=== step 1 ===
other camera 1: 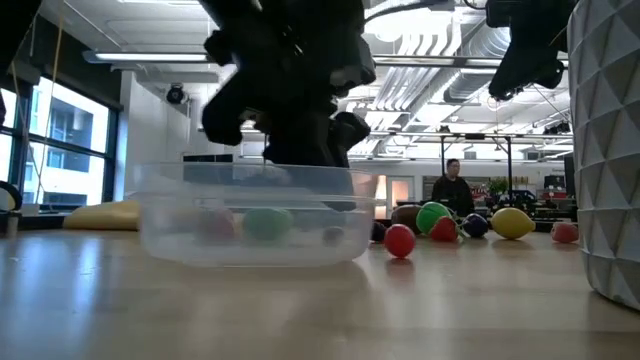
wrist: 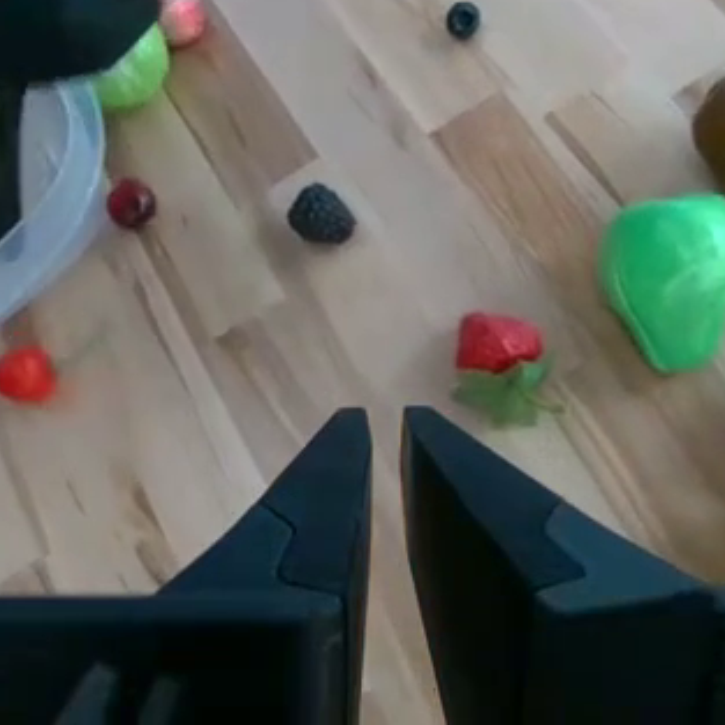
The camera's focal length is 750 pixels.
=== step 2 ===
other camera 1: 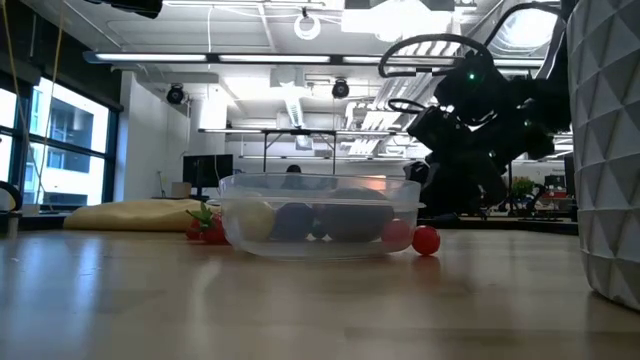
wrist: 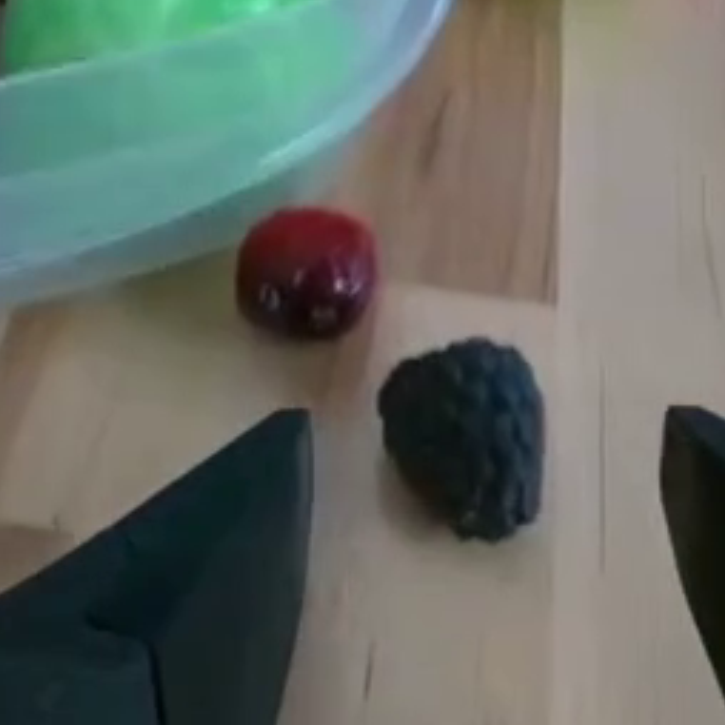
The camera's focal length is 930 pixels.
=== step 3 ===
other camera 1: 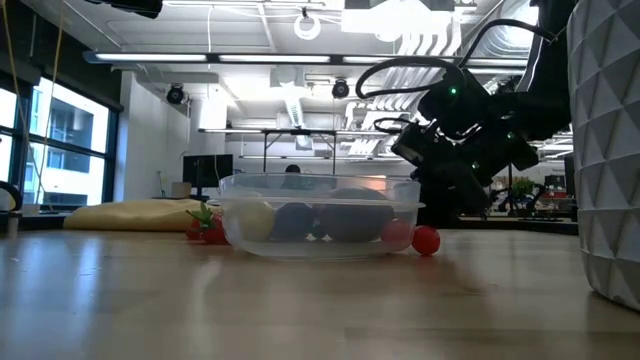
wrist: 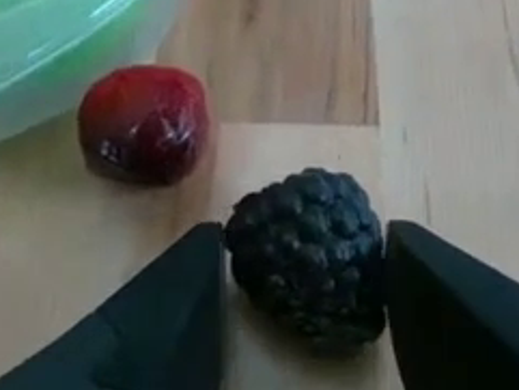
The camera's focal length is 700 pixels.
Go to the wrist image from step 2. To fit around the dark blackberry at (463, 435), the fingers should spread 0.9 in.
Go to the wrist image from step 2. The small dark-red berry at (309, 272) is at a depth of 5.5 in.
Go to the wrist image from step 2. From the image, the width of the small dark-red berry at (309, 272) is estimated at 0.8 in.
